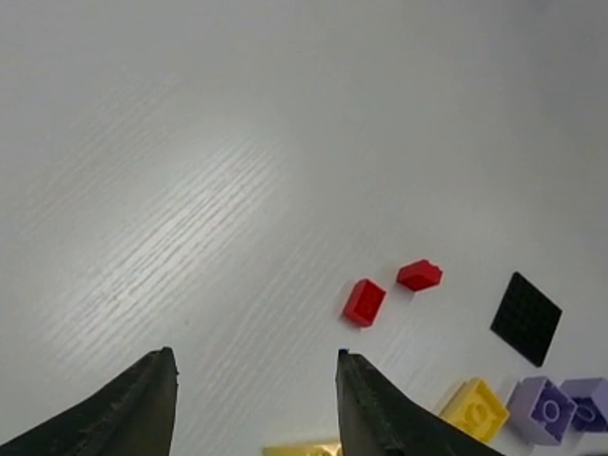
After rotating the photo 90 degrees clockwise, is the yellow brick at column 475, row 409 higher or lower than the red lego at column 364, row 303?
lower

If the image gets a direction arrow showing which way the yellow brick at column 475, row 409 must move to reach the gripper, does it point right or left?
left

